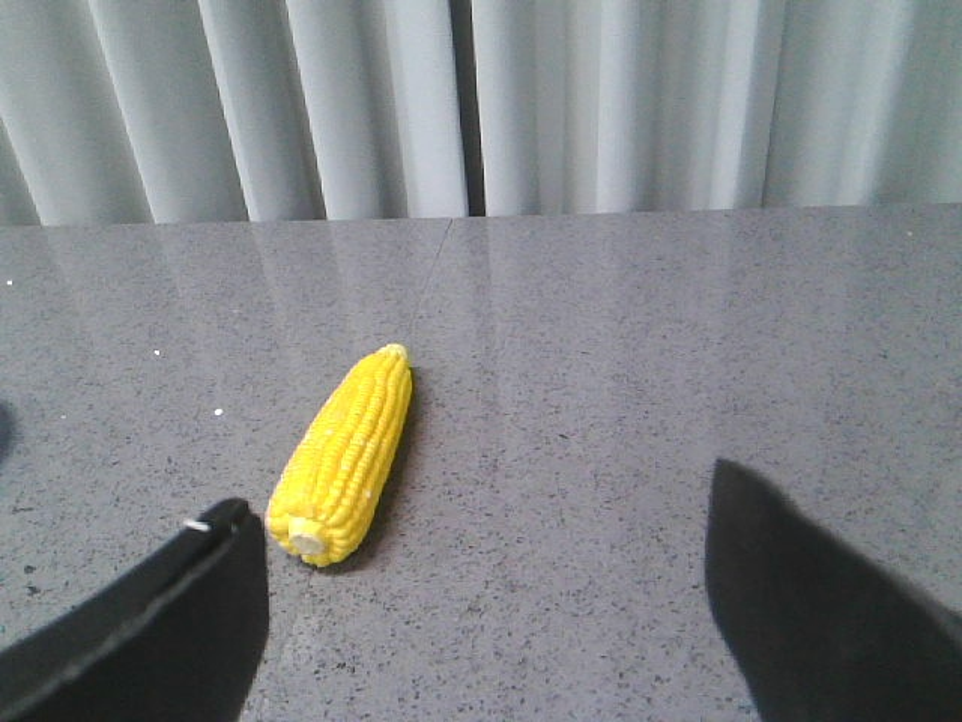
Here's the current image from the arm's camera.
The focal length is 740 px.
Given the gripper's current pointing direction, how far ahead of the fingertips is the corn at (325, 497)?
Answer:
Approximately 20.9 centimeters.
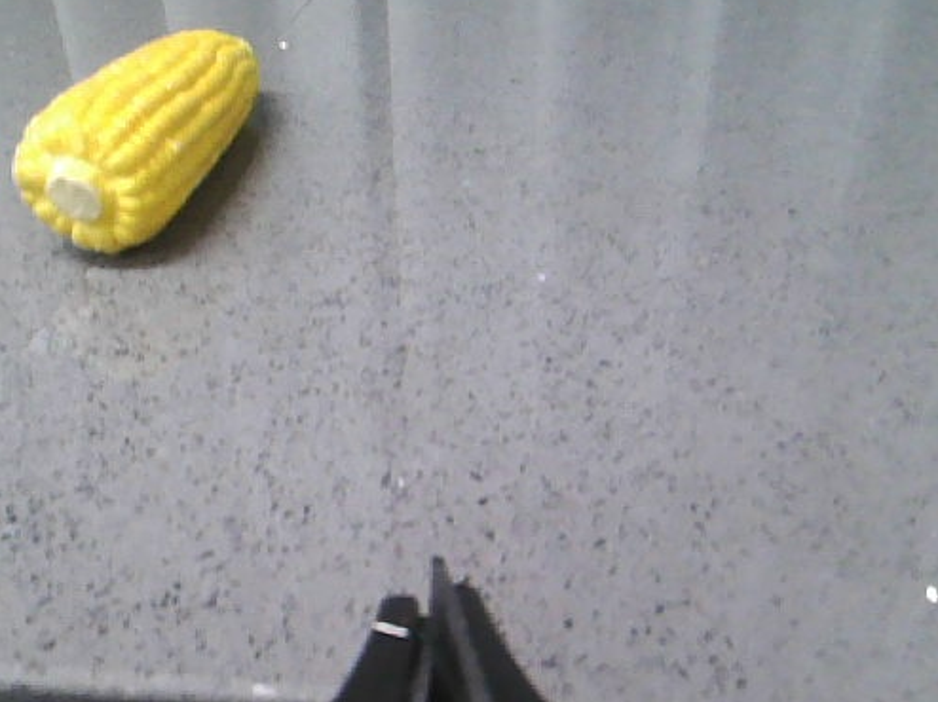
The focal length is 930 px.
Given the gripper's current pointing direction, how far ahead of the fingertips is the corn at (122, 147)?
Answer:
Approximately 20.3 centimeters.
